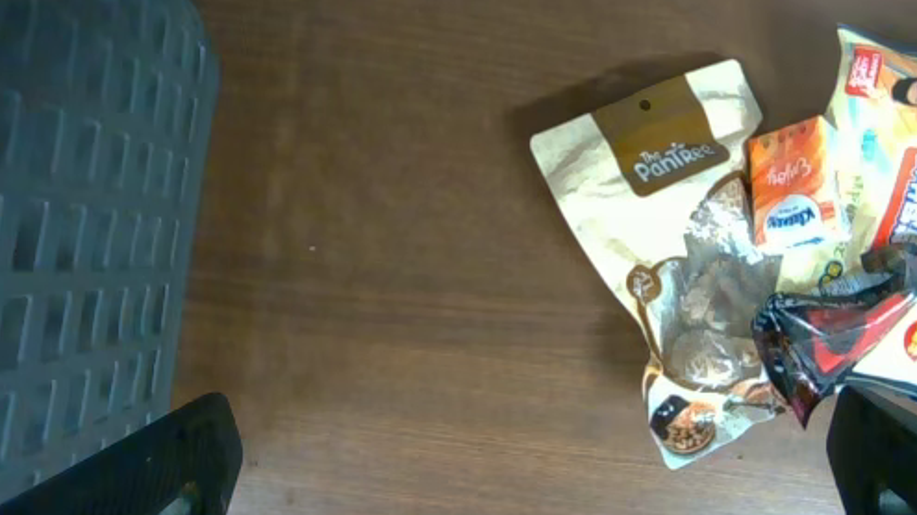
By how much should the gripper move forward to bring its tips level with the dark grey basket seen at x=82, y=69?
About 18.4cm.
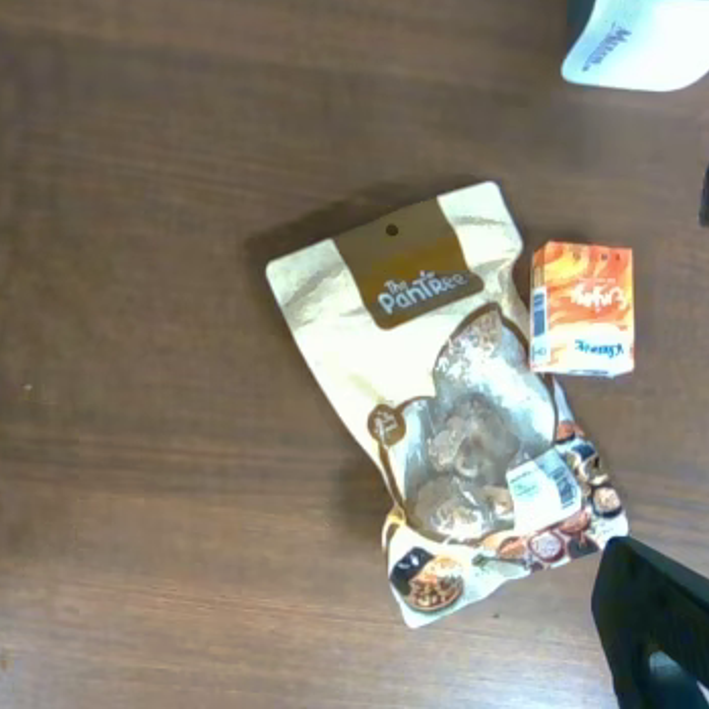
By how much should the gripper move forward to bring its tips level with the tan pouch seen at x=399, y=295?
About 27.3cm.
